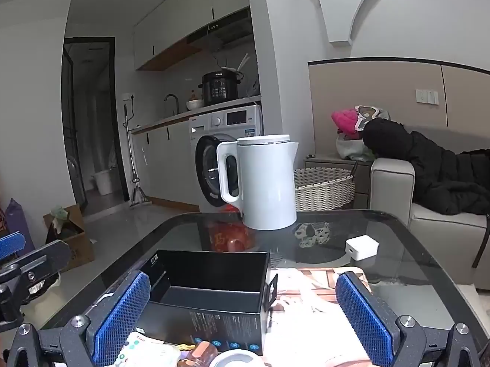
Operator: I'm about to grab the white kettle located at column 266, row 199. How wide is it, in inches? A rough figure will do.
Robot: 8 in
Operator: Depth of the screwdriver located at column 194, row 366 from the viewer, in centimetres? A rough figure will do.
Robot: 18 cm
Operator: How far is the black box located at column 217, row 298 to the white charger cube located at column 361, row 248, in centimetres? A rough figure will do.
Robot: 27 cm
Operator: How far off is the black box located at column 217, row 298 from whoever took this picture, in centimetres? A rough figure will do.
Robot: 32 cm
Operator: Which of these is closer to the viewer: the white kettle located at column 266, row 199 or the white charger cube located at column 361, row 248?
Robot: The white charger cube
